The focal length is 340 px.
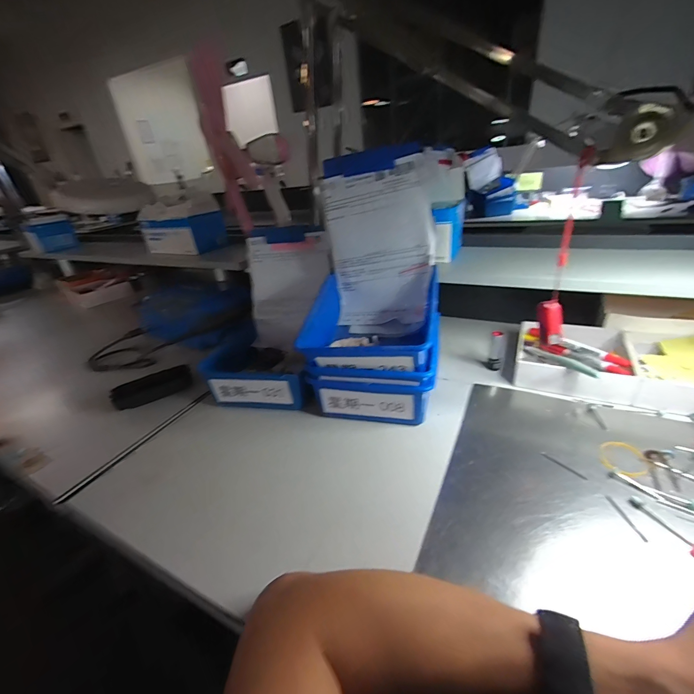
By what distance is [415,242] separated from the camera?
44.3 centimetres

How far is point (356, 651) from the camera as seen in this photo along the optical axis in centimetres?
19.2

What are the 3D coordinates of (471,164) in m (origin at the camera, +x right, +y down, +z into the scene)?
(0.586, -0.863, 1.627)

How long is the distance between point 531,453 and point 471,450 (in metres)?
0.060

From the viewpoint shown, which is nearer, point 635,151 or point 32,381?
point 635,151

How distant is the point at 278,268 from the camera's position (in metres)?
0.583

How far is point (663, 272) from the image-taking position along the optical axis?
1.679ft

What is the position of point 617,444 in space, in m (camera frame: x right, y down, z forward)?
(0.287, 0.103, 0.365)

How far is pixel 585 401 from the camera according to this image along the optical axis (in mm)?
436

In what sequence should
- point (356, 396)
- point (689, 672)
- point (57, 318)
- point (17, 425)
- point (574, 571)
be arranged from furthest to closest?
1. point (57, 318)
2. point (17, 425)
3. point (356, 396)
4. point (574, 571)
5. point (689, 672)

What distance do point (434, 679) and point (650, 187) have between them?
181.7cm

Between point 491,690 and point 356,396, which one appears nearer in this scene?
point 491,690

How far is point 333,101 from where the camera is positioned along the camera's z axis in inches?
19.65

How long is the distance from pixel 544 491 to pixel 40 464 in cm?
58.0

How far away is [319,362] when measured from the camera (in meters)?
0.404

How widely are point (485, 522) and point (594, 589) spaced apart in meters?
0.083

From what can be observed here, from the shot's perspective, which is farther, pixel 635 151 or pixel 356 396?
pixel 356 396

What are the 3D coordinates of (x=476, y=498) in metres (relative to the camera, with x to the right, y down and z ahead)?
(0.124, 0.145, 0.329)

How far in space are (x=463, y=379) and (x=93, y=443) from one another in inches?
20.14

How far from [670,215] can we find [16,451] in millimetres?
1899

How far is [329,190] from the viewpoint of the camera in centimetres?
46.2

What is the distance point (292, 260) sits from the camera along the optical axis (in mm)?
573

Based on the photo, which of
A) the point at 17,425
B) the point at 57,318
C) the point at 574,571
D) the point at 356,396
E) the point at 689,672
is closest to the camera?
the point at 689,672
